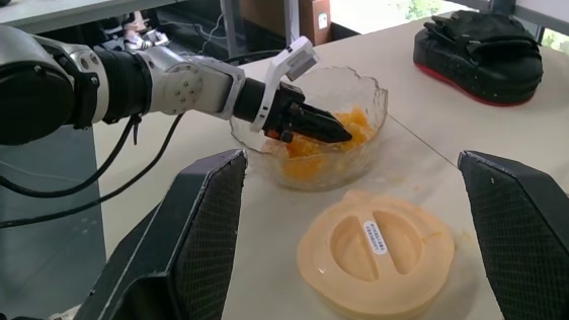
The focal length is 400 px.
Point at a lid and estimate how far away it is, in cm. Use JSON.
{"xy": [375, 254], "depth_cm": 34.2}
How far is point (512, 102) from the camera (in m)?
0.566
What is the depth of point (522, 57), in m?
0.569
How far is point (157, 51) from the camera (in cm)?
36.0
